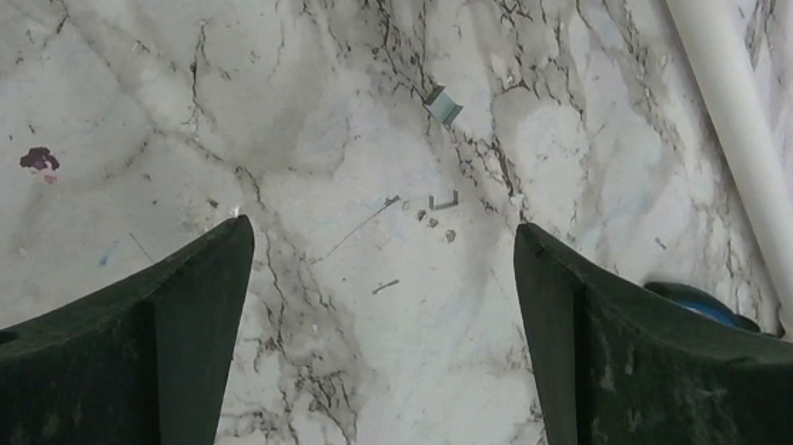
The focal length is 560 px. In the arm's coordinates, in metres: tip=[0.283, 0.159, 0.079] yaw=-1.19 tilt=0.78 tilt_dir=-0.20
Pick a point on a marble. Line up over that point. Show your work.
Marble: at (217, 10)
Spot straight below the gripper: (301, 180)
Error right in the image: about -0.025 m
Error up in the image: about 0.061 m
Image right, in the arm's axes = (cos(yaw), sin(yaw)) = (cos(-1.19), sin(-1.19)) = (0.372, -0.928)
Image up, in the arm's axes = (-sin(yaw), cos(yaw)) = (0.928, 0.372)
Move = error right * image right + error up * image up = -0.025 * (0.372, -0.928) + 0.061 * (0.928, 0.372) = (0.047, 0.046) m
New position = tip + move = (0.283, 0.159) + (0.047, 0.046) = (0.330, 0.205) m
Distance to move = sqrt(0.047^2 + 0.046^2) = 0.066 m
Lined up before moving (within 0.02 m)? 0.066 >= 0.02, so no
